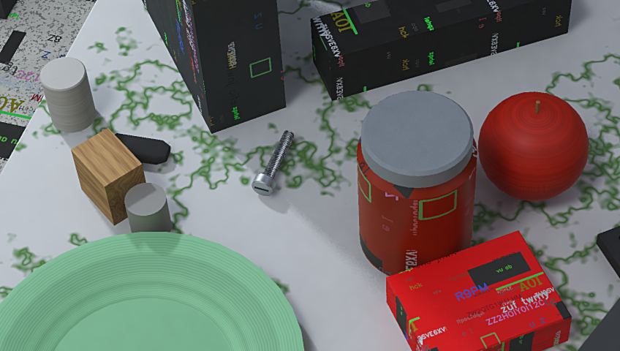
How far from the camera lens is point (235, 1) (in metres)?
0.94

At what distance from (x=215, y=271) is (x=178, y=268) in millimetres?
24

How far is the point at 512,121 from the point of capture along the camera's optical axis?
3.084 ft

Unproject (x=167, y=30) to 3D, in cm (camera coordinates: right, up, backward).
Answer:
(-10.2, 10.3, -105.3)

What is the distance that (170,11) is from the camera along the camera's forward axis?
1012 mm

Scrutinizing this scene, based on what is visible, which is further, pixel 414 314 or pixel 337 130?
pixel 337 130

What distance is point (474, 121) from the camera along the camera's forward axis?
102.5cm

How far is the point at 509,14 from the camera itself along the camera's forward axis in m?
1.04

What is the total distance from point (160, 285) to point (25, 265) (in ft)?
0.31

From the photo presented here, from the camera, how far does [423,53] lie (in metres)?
1.04

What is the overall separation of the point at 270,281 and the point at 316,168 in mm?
108

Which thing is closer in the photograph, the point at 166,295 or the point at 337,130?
the point at 166,295

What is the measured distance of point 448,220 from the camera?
894 mm

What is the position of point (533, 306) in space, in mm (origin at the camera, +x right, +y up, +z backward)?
(135, -79, -893)

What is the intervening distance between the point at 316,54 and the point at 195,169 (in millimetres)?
122

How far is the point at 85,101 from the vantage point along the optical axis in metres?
1.02

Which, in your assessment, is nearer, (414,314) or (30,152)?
(414,314)
